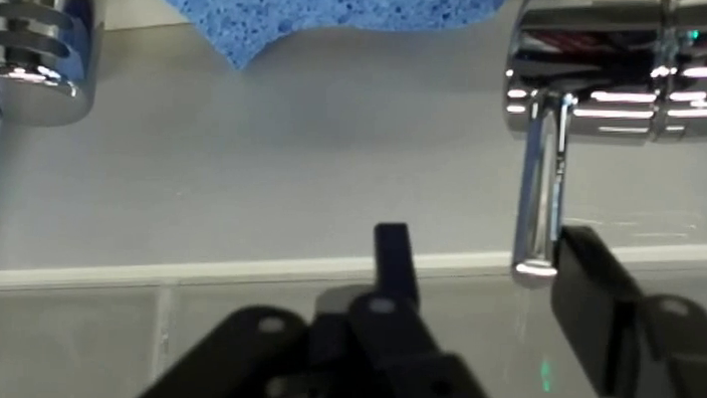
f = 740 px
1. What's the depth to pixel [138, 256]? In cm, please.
26.7
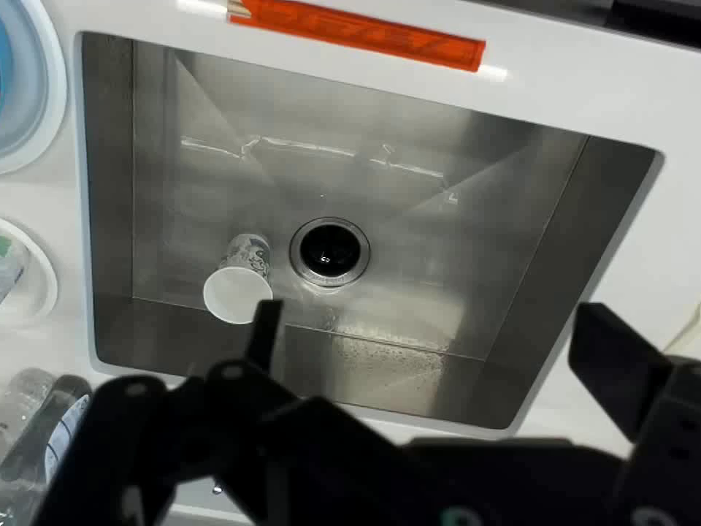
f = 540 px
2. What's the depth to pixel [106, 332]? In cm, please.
69.8
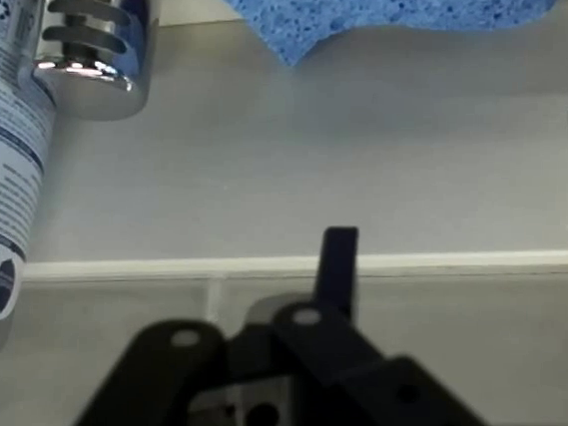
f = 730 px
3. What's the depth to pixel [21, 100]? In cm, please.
25.6
